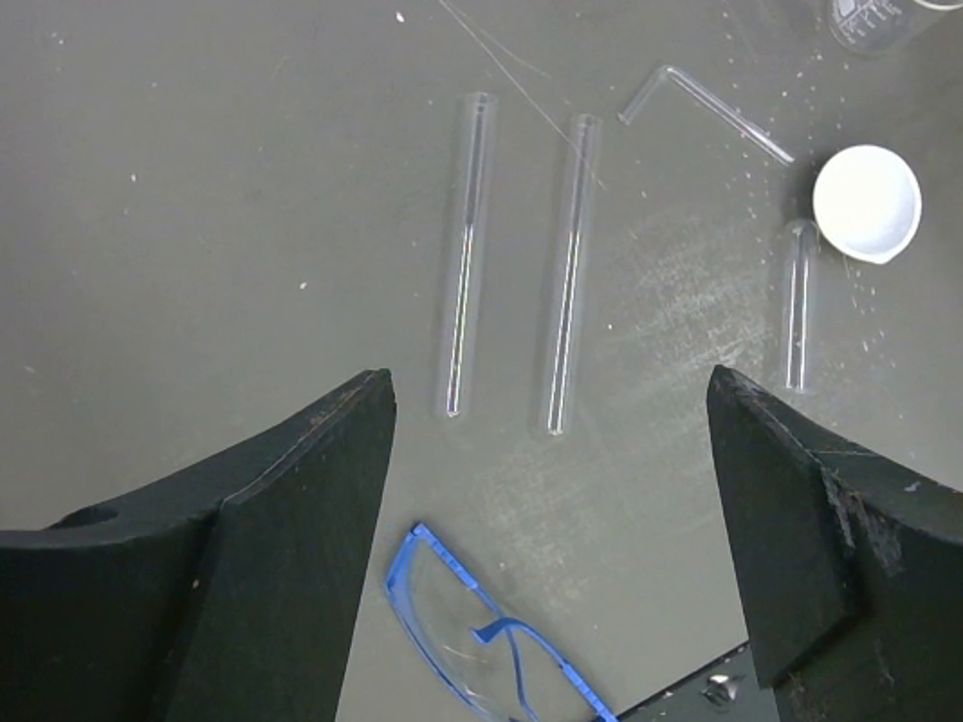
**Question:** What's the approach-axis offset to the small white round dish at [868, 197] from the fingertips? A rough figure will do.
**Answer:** Close to 224 millimeters.

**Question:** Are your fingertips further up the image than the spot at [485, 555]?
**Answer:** Yes.

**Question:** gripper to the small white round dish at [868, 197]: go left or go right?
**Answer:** From what I can see, right.

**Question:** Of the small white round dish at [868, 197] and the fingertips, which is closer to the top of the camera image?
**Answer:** The small white round dish at [868, 197] is closer to the top edge than the fingertips.

